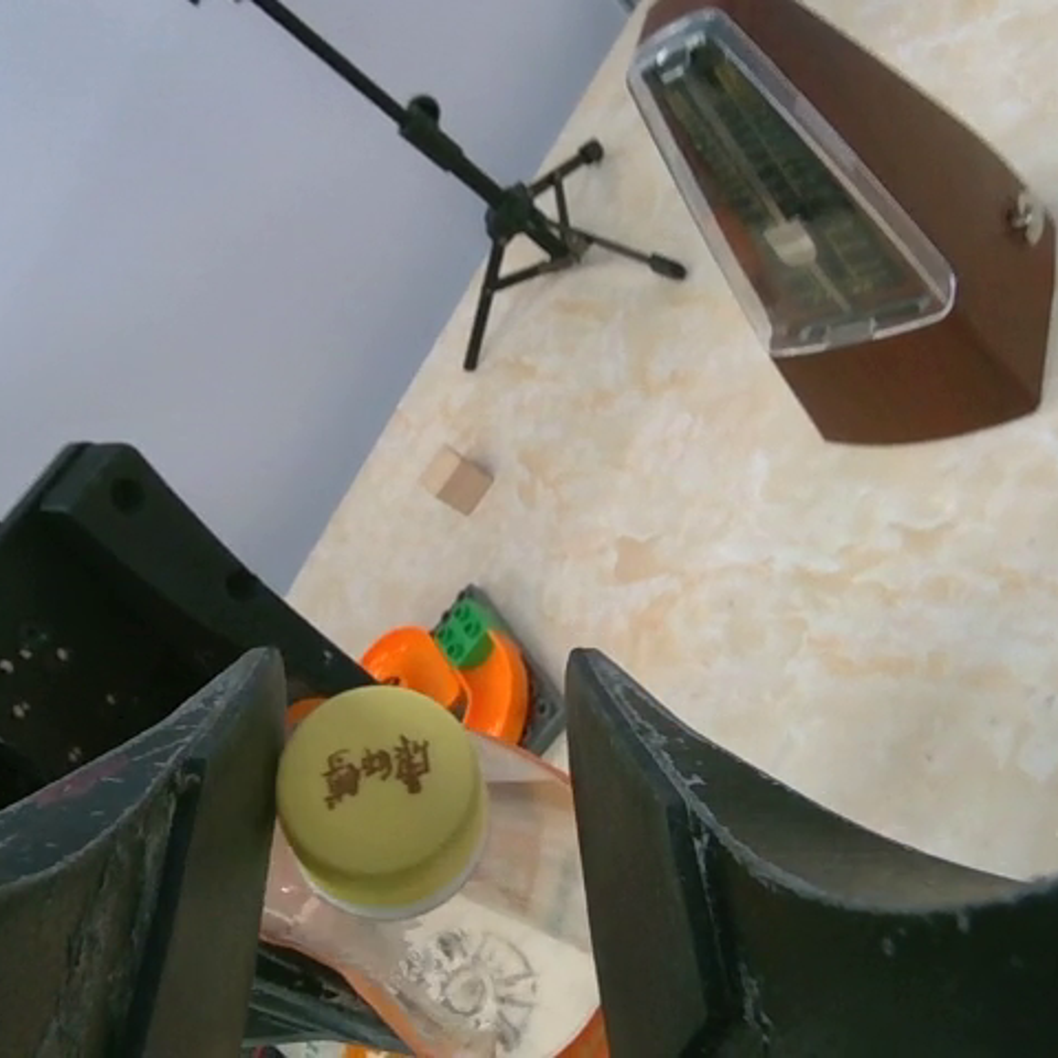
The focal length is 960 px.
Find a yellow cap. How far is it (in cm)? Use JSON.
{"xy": [378, 772], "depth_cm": 12.6}
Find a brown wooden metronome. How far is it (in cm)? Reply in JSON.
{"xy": [876, 230], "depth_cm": 33.4}
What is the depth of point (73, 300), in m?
0.690
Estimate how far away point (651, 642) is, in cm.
47.0
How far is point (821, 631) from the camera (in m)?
0.403
